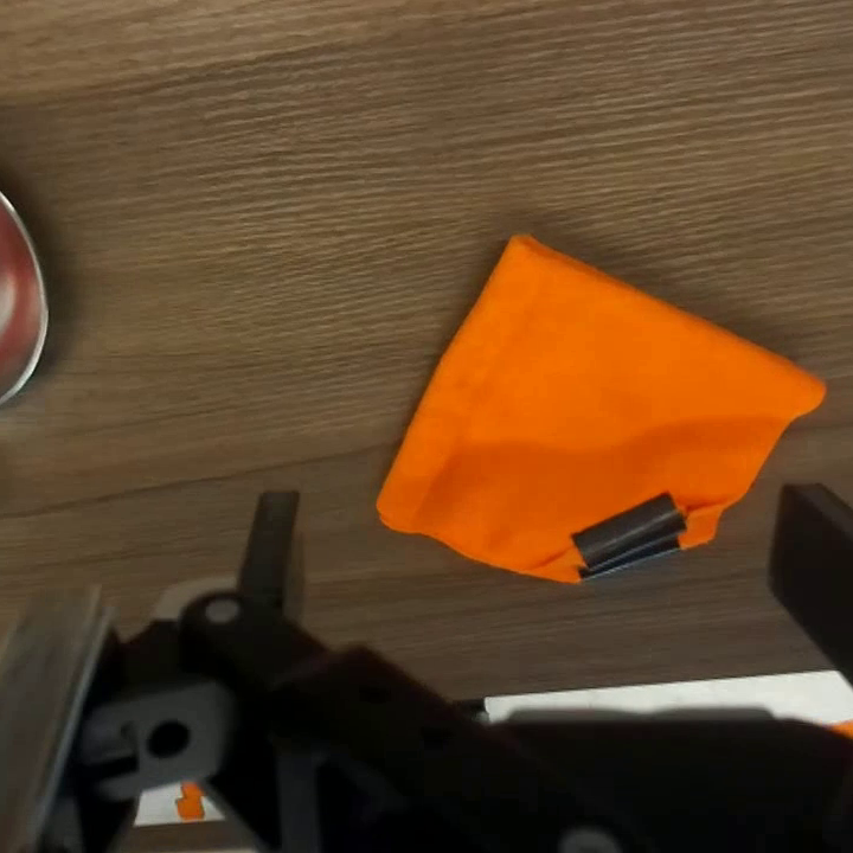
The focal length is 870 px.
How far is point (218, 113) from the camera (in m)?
0.367
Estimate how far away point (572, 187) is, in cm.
36.9
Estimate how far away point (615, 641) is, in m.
0.469
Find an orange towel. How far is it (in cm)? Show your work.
Location: (600, 406)
Edge pixels: (436, 371), (724, 508)
Apparent size = sqrt((724 - 436)^2 + (508 - 371)^2) = 319 px
Actual size ≈ 14.1 cm
Distance from the camera = focal length * actual size / apparent size = 870 * 14.1 / 319 = 38.5 cm
